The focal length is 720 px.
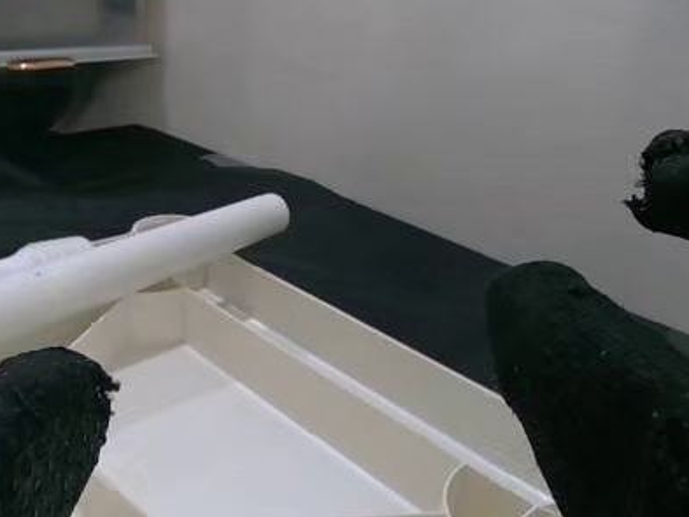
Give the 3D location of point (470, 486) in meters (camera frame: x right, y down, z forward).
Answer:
(0.049, 0.089, 0.273)

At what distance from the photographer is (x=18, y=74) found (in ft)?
2.095

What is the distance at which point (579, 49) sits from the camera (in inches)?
20.13

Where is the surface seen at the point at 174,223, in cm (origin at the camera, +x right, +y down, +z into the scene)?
(-9.8, -1.9, 40.0)

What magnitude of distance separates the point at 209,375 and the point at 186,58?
48.7 cm

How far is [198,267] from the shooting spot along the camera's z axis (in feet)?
1.348

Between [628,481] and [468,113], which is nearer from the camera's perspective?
[628,481]

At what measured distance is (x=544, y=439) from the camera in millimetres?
89

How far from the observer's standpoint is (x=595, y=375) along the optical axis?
8.0cm

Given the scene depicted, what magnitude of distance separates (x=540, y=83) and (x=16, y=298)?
0.391 meters

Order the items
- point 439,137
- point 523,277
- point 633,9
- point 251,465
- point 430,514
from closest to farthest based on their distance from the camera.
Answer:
point 523,277, point 430,514, point 251,465, point 633,9, point 439,137

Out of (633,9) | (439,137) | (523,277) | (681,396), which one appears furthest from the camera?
(439,137)

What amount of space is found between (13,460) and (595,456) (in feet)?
0.205

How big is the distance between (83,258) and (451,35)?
0.348 m

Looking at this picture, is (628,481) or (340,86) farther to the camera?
(340,86)

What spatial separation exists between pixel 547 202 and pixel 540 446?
1.553 feet

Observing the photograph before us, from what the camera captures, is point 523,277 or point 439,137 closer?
point 523,277

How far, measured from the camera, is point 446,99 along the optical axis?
1.891 ft

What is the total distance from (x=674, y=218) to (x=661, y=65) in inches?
11.79

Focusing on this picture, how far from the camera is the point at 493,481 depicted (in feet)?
0.884

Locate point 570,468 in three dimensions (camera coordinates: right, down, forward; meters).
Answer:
(0.026, 0.025, 0.083)

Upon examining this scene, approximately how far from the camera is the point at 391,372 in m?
0.346

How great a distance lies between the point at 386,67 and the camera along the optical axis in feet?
1.980
